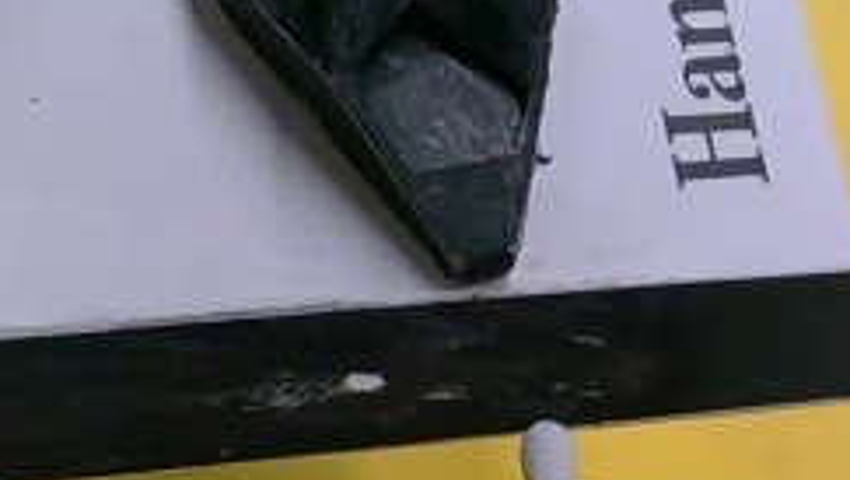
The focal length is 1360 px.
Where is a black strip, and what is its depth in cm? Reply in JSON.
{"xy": [152, 397], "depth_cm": 10.3}
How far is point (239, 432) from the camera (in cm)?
10.5
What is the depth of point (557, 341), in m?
0.110
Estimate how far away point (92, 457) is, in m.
0.103
